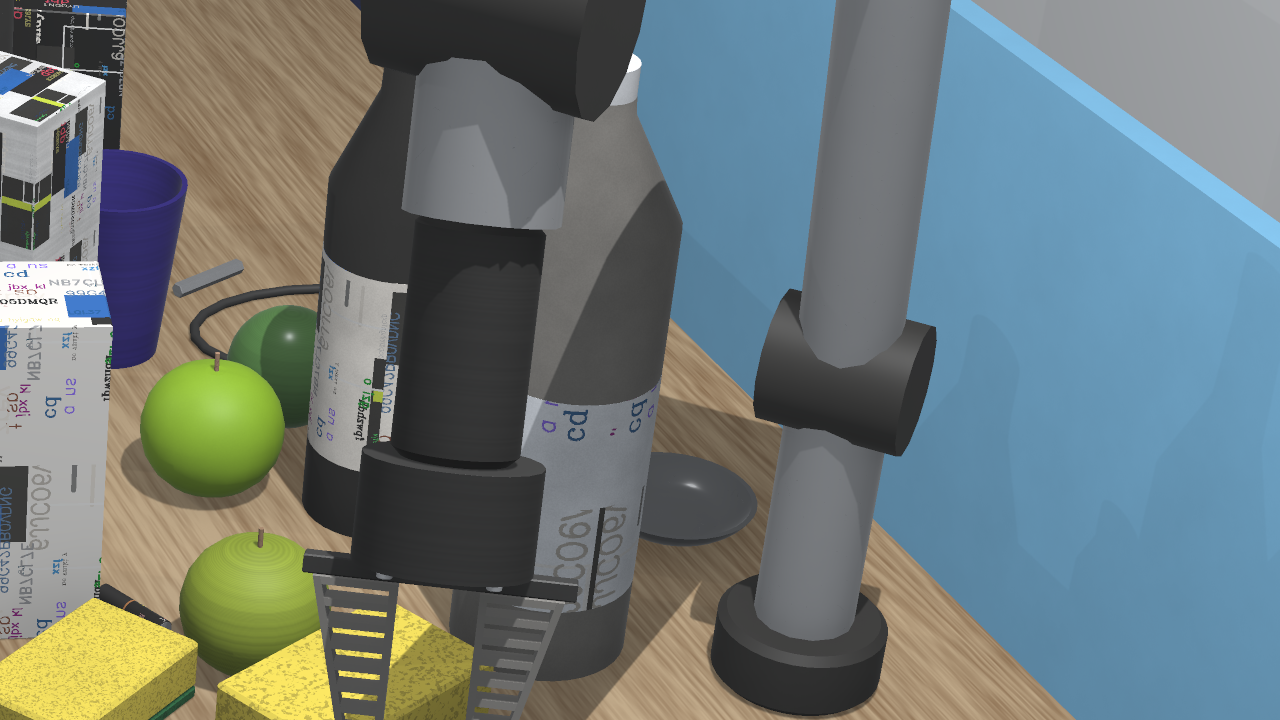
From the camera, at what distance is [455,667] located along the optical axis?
1508 mm

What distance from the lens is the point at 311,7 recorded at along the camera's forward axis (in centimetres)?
228.7

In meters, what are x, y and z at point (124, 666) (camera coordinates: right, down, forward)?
(-0.238, 0.141, 1.489)

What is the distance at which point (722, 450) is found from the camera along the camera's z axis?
5.901 ft

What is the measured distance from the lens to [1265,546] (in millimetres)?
1758

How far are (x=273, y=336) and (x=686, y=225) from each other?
625 millimetres

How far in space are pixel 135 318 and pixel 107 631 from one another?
1.016 feet

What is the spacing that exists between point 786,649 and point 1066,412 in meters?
0.41

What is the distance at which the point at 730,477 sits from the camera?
5.712ft

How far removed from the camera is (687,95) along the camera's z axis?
7.465 feet

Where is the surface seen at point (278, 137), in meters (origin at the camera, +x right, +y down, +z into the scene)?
(-0.234, -0.144, 2.089)

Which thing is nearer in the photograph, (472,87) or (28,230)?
(472,87)

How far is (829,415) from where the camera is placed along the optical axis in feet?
4.95

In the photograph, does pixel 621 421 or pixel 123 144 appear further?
pixel 123 144

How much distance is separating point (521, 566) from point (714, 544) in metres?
0.71

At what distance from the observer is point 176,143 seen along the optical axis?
2063 mm

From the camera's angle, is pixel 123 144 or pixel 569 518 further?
pixel 123 144

